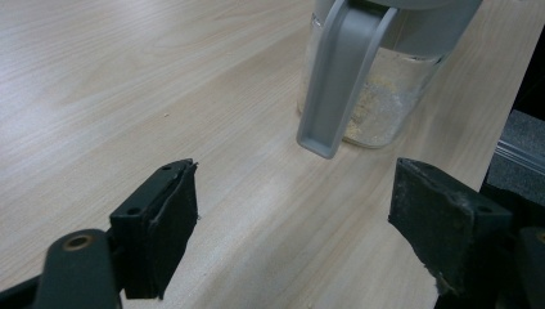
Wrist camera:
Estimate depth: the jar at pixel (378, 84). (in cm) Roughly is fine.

Roughly 14 centimeters from the viewpoint.

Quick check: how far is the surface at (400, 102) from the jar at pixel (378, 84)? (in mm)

I get 19 millimeters.

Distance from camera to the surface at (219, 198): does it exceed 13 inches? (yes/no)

no

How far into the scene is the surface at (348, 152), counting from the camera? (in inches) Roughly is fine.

I'd estimate 7 inches.

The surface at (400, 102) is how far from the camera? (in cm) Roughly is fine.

Close to 15 centimeters.

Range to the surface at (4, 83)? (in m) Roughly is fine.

Maybe 0.19 meters.

